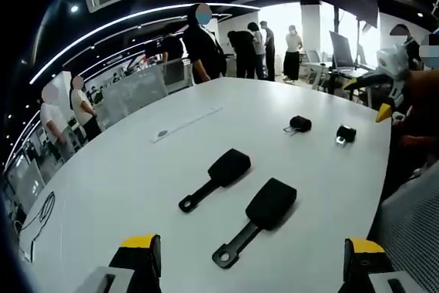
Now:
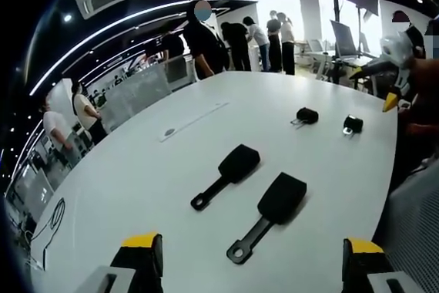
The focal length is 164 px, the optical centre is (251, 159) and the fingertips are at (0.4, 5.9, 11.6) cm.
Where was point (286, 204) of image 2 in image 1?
[275, 209]
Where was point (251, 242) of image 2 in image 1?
[238, 246]
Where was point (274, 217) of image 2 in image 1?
[262, 222]
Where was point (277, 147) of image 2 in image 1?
[269, 153]
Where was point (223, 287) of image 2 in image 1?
[208, 291]
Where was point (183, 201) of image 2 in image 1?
[172, 203]
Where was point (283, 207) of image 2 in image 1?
[271, 213]
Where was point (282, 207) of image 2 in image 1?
[271, 213]
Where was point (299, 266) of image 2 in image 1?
[286, 272]
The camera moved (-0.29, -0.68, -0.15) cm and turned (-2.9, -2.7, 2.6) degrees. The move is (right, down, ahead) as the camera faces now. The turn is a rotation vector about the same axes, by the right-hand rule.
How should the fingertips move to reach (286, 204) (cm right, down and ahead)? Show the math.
Same point in image 1: (275, 209)
Lens distortion: small
With the camera's turn undone = (275, 209) rotated by (2.9, 2.7, -2.6) degrees = (285, 199)
Parallax in y = 199 - 204 = -5 px, too small to triangulate
Estimated depth ≈ 21.8 cm
Right of the camera ≈ 4.9 cm
Down from the camera ≈ 6.1 cm
From the fingertips = (right, down, depth) - fingertips = (4.9, 6.1, 21.8) - (0.4, 5.9, 11.6) = (4.5, 0.2, 10.2) cm
Between the fingers? no
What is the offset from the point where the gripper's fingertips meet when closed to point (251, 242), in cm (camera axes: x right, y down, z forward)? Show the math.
Same point in image 1: (238, 246)
Lens distortion: too large to triangulate
Estimated depth ≈ 20.8 cm
Right of the camera ≈ 0.0 cm
Down from the camera ≈ 11.5 cm
From the fingertips = (right, down, depth) - fingertips = (0.0, 11.5, 20.8) - (0.4, 5.9, 11.6) = (-0.4, 5.6, 9.2) cm
Between the fingers? no
